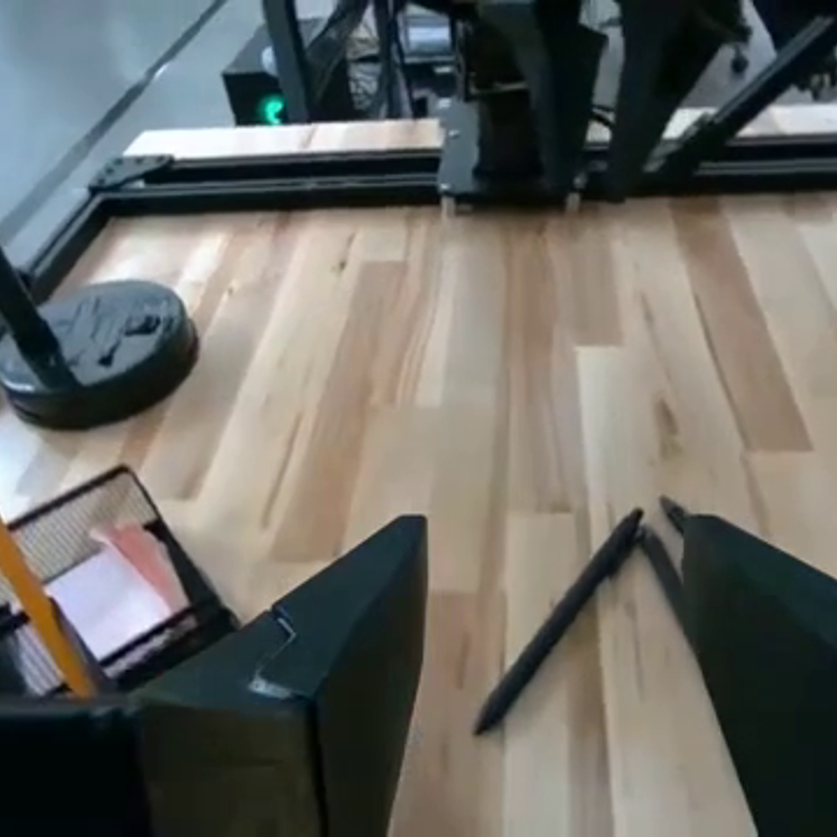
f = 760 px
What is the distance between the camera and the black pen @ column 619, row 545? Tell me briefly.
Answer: 39.2 centimeters, roughly.
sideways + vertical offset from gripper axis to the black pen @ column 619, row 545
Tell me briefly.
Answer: You'd move 5.0 centimeters to the right and 13.7 centimeters down.
